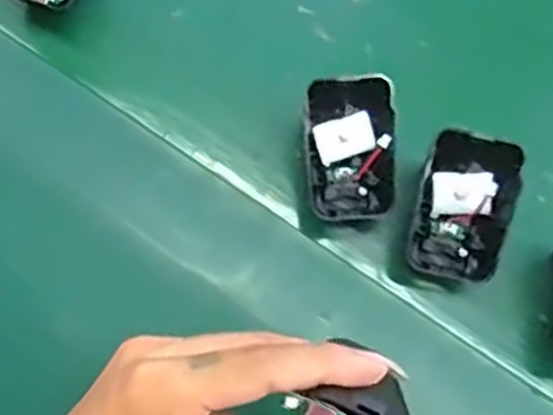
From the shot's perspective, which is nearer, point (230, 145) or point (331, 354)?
point (331, 354)

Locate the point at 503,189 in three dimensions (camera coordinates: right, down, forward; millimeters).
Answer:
(106, -8, 372)

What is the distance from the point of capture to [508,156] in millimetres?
367

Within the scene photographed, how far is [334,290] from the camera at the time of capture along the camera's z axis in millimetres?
357

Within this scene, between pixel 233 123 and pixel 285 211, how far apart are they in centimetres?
5.8

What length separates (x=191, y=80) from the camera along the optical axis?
407 millimetres

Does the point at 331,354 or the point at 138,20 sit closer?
the point at 331,354

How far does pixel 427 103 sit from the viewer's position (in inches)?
16.42

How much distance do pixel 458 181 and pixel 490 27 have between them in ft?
0.356

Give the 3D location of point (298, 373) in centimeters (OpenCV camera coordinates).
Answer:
(0.7, 5.7, 24.8)

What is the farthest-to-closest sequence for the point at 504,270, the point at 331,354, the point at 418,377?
the point at 504,270, the point at 418,377, the point at 331,354

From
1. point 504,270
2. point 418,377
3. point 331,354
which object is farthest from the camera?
point 504,270

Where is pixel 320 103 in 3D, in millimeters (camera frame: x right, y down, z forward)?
(20, -51, 365)

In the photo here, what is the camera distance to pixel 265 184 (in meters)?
0.386

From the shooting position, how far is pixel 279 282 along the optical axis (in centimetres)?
36.2

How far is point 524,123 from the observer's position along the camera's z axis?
41.9 centimetres

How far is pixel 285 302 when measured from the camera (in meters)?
0.359

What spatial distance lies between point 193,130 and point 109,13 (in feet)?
0.287

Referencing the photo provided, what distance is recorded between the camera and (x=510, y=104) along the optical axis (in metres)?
0.421

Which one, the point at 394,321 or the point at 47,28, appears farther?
the point at 47,28

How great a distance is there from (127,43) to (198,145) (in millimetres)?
75

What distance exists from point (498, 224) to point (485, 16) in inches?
5.33

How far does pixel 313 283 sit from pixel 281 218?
3.7cm
